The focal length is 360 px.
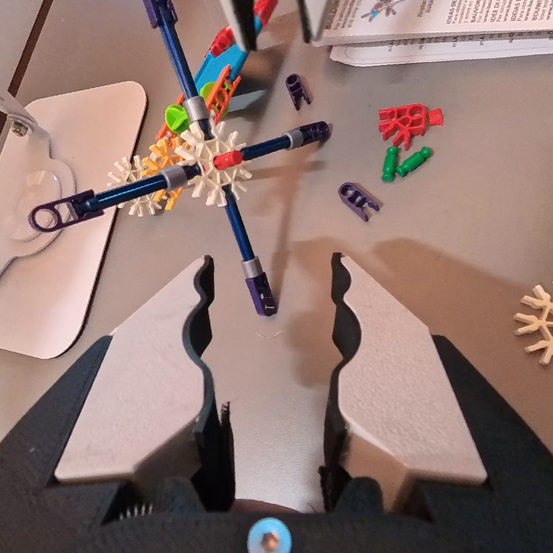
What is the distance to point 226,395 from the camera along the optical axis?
0.619 feet

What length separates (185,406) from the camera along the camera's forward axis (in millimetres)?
71

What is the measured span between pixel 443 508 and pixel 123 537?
0.048 meters

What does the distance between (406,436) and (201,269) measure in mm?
81

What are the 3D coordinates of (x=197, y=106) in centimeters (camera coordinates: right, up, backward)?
(-3.5, 7.2, -15.7)

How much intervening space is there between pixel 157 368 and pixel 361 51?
8.73 inches

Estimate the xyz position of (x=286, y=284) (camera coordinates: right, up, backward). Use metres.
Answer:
(0.005, -0.005, -0.196)

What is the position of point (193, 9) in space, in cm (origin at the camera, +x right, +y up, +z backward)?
(-6.8, 21.4, -29.9)

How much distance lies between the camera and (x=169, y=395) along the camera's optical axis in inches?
2.90

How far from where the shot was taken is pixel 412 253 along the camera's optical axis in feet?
0.578

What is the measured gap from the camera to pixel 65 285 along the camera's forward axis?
25.6 cm

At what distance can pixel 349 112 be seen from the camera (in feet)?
0.704

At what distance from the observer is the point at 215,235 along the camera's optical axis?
0.224 meters

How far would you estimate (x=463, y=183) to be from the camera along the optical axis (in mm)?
178

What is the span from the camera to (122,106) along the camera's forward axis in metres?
0.293
